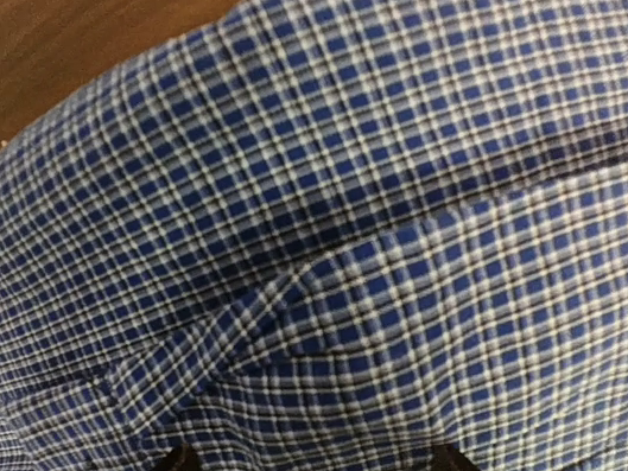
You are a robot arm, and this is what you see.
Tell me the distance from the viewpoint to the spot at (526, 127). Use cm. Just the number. 9.1
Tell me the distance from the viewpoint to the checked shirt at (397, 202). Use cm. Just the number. 9.5
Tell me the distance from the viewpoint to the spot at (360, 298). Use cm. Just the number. 9.0
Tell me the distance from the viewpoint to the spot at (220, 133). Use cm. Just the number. 9.3
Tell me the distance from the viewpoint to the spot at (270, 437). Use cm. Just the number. 9.6
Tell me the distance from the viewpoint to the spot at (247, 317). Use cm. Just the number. 9.4
